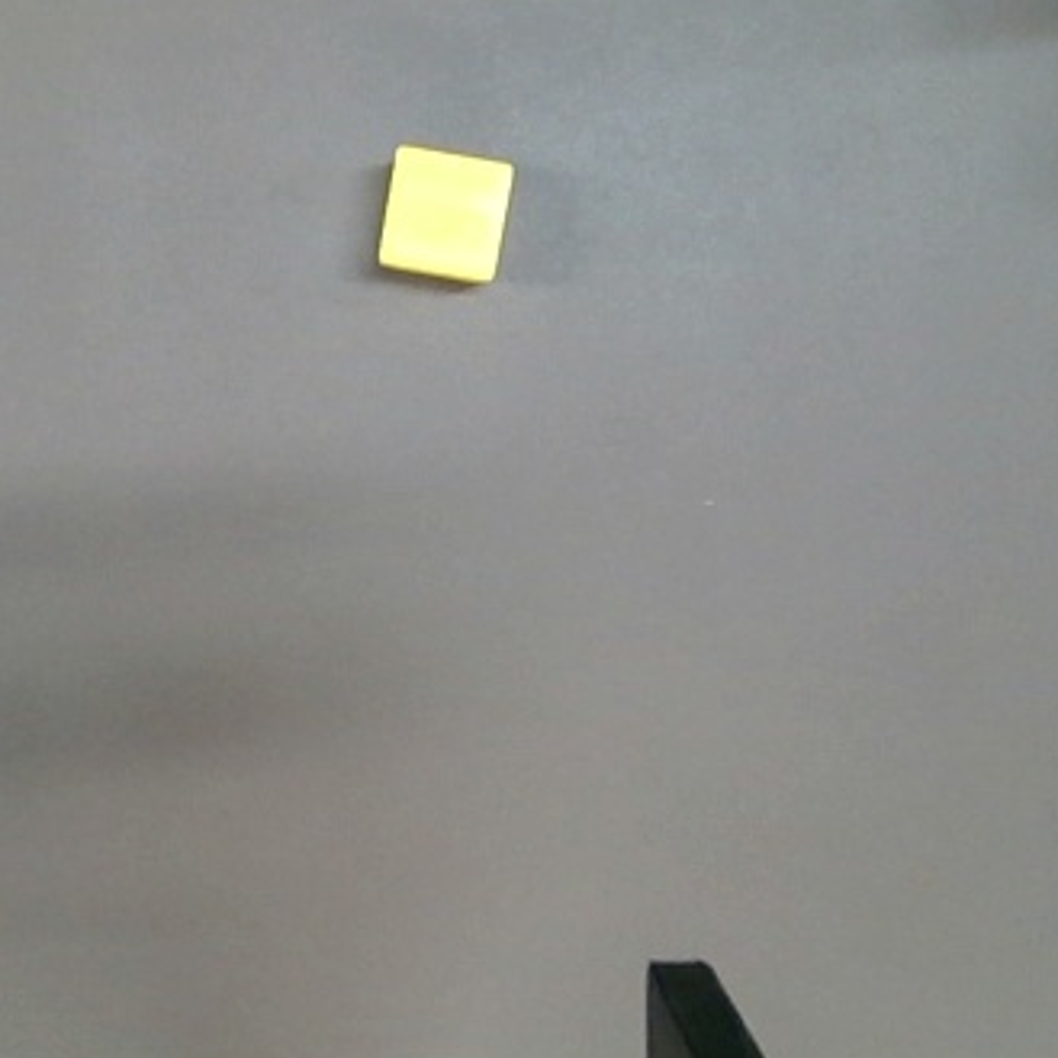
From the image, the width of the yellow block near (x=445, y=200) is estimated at 5.0 cm.
